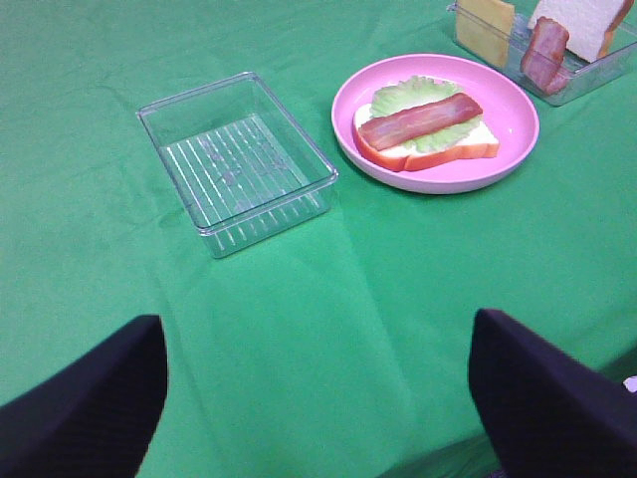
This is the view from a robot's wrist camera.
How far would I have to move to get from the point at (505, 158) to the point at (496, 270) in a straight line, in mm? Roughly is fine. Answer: That's roughly 132 millimeters.
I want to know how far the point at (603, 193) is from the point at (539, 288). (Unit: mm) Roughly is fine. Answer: About 137 millimeters.
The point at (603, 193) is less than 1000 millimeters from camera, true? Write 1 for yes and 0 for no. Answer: 1
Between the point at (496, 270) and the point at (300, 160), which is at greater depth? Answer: It's the point at (300, 160).
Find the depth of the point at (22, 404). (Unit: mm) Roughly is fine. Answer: About 79 millimeters from the camera.
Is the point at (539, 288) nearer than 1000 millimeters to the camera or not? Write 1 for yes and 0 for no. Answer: 1
